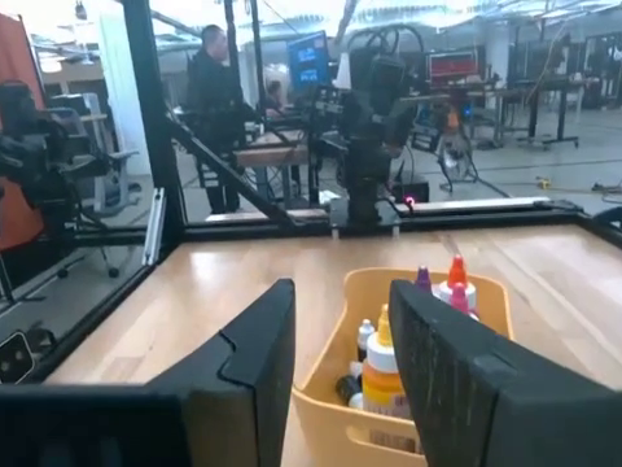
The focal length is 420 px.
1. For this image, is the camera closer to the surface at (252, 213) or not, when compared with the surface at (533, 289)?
No.
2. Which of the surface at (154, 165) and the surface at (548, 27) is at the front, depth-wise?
surface at (154, 165)
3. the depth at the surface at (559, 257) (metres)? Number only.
0.616
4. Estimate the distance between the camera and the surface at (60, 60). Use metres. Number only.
3.884
